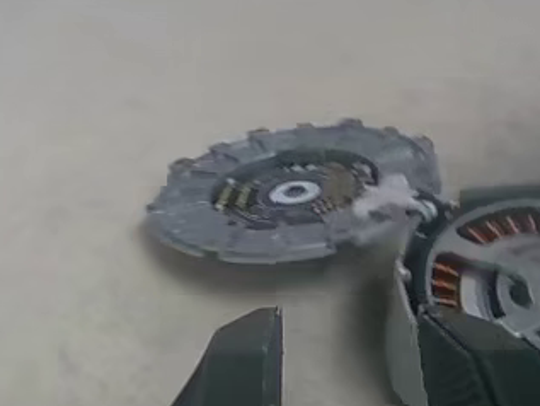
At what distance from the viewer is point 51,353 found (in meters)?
0.16

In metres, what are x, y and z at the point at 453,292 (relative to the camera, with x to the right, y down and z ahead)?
(0.041, 0.020, 0.147)

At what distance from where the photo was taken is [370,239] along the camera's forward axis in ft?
0.55

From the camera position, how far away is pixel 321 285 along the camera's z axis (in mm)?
183

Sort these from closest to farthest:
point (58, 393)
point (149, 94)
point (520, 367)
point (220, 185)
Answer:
point (520, 367) → point (58, 393) → point (220, 185) → point (149, 94)

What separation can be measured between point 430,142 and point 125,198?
95 mm

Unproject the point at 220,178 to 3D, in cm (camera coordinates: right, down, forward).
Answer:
(-1.4, -0.7, 19.5)

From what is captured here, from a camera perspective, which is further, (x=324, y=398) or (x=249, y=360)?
(x=324, y=398)

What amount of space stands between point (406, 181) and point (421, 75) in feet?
0.35

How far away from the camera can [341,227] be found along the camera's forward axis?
6.60 inches

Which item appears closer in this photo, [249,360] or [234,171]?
[249,360]

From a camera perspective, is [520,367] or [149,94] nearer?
[520,367]

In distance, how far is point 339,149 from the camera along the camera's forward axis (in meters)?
0.20

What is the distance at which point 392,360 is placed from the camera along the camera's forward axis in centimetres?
15.3

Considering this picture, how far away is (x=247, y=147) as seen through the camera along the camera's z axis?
212 millimetres

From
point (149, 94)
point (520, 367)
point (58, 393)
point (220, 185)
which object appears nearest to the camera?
point (520, 367)

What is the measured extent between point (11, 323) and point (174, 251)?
1.92 inches

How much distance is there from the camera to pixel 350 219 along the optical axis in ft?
0.56

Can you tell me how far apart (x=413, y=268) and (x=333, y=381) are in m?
0.03

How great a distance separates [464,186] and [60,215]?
0.13m

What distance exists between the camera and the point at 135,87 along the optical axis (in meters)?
0.26

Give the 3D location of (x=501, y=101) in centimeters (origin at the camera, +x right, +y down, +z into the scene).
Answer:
(9.0, -3.9, 26.4)

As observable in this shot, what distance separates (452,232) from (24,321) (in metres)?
0.11
